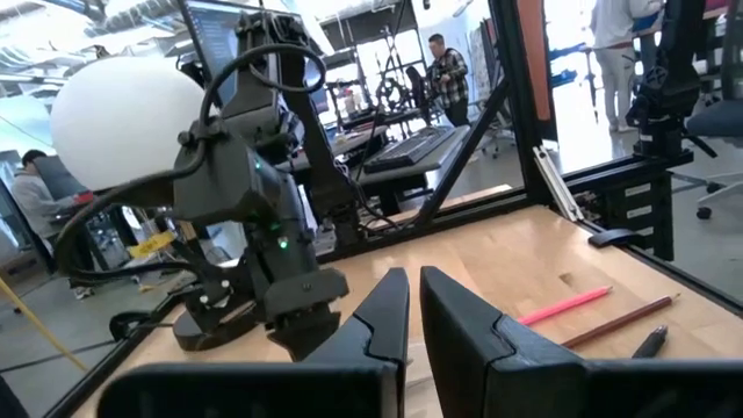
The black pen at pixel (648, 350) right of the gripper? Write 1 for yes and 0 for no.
1
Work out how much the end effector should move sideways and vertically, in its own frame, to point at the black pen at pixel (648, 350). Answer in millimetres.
221 to the right, 161 down
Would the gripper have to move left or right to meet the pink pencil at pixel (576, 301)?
right
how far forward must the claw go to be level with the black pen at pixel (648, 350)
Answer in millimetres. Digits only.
161
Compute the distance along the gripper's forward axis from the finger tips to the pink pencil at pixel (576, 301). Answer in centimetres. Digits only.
25.5
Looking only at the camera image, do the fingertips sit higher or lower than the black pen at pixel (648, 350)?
higher
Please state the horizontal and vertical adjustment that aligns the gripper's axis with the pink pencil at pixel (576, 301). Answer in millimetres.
209 to the right, 174 down
